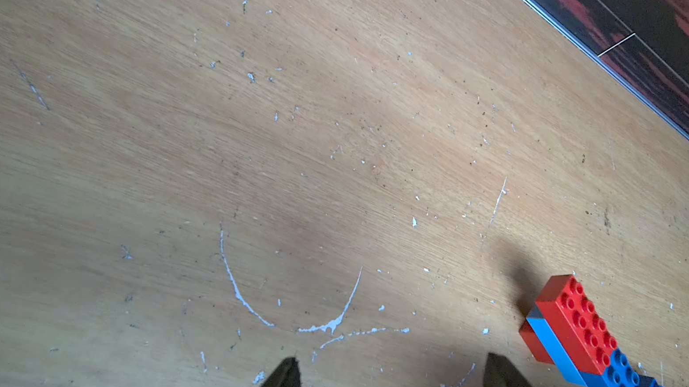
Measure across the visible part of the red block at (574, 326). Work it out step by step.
Actual size ≈ 3.5 cm
Edge pixels: (557, 337), (596, 313)
Size in the image = √((596 − 557)² + (337 − 313)²) = 46 px
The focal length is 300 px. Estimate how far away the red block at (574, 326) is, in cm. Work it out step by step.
Distance from the camera = focal length × actual size / size in the image = 300 × 3.5 / 46 = 22.8 cm
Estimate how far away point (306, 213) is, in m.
0.22
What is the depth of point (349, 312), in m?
0.21
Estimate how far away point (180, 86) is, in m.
0.20
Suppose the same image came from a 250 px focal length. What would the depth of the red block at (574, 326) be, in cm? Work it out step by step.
Distance from the camera = focal length × actual size / size in the image = 250 × 3.5 / 46 = 19.0 cm
